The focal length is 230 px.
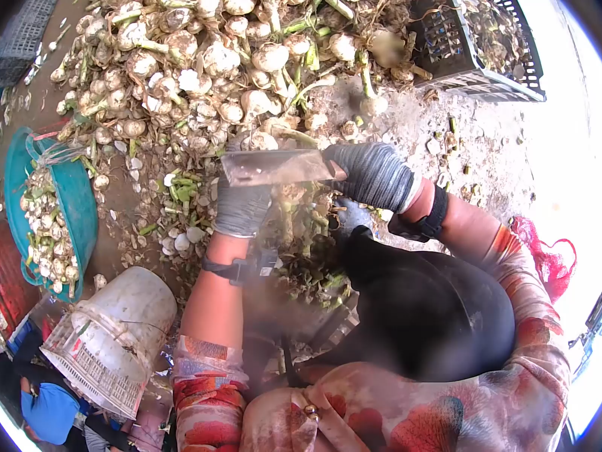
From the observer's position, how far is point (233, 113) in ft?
1.263

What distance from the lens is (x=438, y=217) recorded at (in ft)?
0.858

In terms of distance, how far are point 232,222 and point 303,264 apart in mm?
296

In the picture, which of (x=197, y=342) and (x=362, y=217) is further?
(x=362, y=217)

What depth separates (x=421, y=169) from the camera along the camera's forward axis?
49.3cm

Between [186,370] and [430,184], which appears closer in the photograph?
[186,370]

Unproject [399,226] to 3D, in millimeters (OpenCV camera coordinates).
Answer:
(147, 0, 323)

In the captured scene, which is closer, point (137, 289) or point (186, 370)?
point (186, 370)

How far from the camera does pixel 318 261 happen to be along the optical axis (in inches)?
21.52

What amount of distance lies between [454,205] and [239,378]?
0.369 m

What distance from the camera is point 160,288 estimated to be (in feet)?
1.773

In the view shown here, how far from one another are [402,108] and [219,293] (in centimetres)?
51.6

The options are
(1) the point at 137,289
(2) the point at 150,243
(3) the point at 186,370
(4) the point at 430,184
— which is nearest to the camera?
(3) the point at 186,370

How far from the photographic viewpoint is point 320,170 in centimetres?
28.6

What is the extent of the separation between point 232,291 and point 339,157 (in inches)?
8.61

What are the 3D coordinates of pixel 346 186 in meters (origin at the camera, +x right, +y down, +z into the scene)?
(0.061, -0.053, 0.298)

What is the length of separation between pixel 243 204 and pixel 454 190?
21.71 inches

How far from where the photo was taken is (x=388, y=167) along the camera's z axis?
10.72 inches

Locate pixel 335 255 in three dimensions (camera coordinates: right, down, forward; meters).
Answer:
(0.080, 0.068, 0.528)

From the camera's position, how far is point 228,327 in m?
0.269

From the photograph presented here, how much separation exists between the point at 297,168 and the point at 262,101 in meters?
0.202

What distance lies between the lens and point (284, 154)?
278 mm

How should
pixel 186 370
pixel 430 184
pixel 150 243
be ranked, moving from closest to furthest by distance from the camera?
pixel 186 370, pixel 430 184, pixel 150 243
